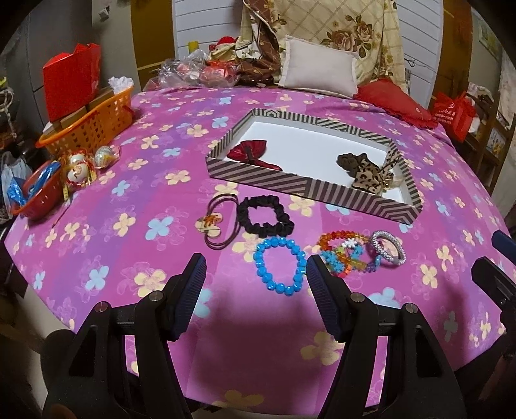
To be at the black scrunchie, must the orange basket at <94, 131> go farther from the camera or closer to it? closer
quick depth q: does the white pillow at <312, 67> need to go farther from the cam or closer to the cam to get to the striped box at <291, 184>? closer
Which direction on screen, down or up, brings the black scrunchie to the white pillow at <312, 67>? up
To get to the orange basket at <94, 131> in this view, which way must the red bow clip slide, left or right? left
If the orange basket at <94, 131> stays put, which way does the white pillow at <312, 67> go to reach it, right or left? left
